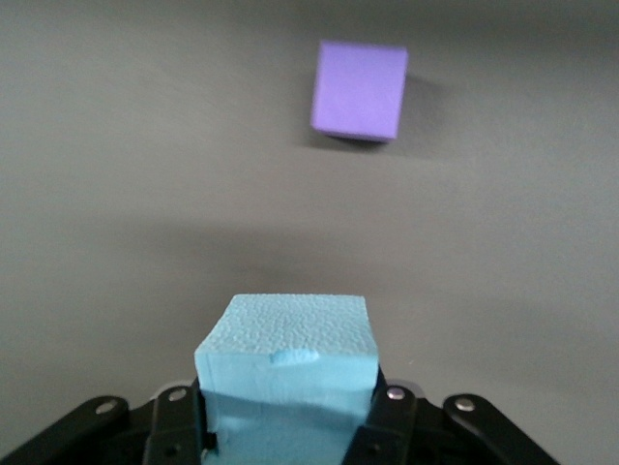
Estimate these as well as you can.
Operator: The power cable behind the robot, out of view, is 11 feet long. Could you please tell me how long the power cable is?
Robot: 11 feet
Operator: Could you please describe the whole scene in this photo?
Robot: A black gripper at the bottom of the view has a light blue block between its fingers. A purple block rests further up on a plain grey surface. The rest of the surface is empty apart from some soft shadows.
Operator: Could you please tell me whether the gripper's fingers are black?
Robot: Yes, they are black.
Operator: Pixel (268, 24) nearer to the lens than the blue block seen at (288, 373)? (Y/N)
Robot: N.
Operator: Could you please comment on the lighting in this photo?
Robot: The lighting is fairly dim and soft, with gentle shadows on the surface.
